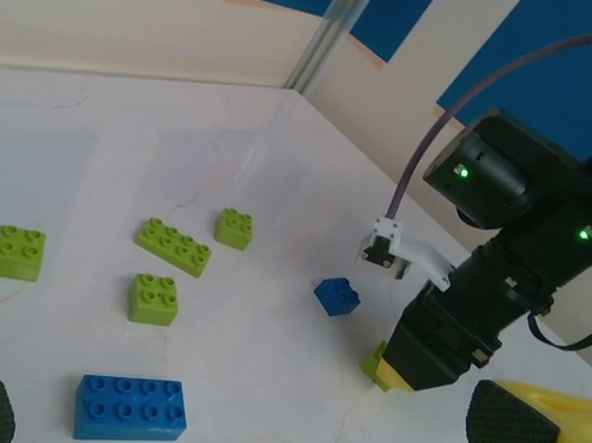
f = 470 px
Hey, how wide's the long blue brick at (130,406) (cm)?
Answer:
3.6
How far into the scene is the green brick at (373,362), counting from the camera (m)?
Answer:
0.423
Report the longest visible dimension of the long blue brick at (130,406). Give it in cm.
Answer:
6.5
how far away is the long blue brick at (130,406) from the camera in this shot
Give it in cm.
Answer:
27.7
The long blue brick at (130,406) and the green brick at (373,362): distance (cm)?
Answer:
23.8
